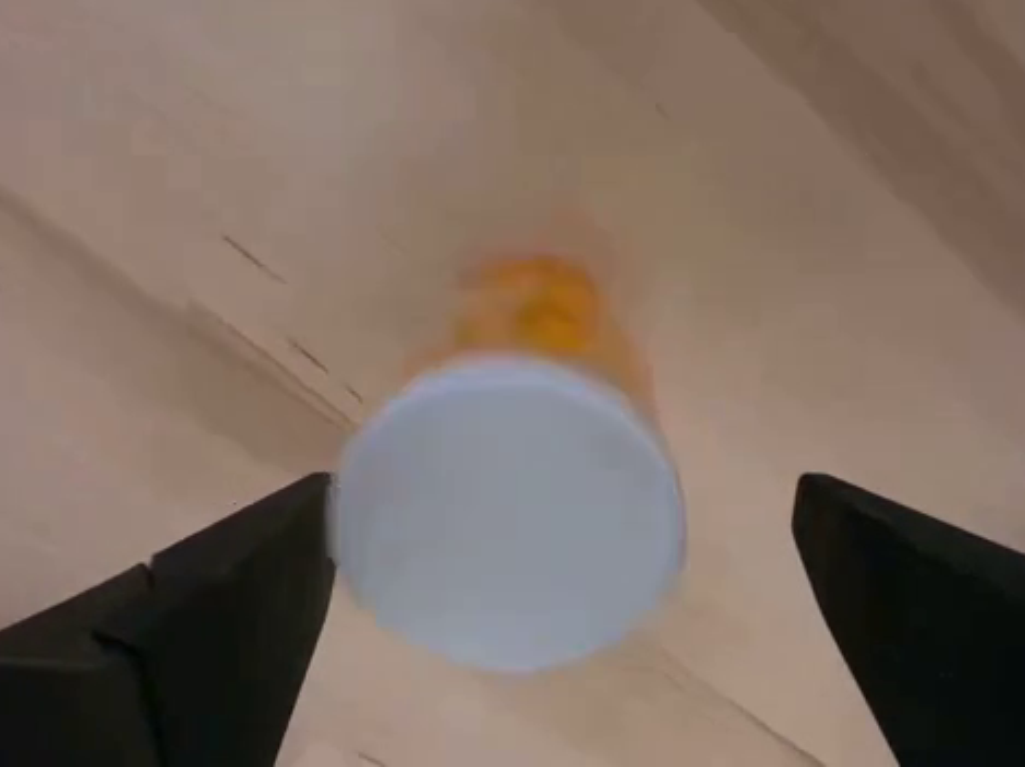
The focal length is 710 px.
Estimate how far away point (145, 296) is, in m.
0.152
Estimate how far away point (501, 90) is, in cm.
13.0
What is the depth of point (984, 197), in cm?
13.0
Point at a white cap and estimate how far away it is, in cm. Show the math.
Position in the image: (508, 514)
Endpoints: (331, 513), (682, 513)
Span in pixels = 682 - 331 = 351 px
Actual span: about 4.3 cm
Distance from the camera = focal length * actual span / span in pixels = 710 * 4.3 / 351 = 8.7 cm
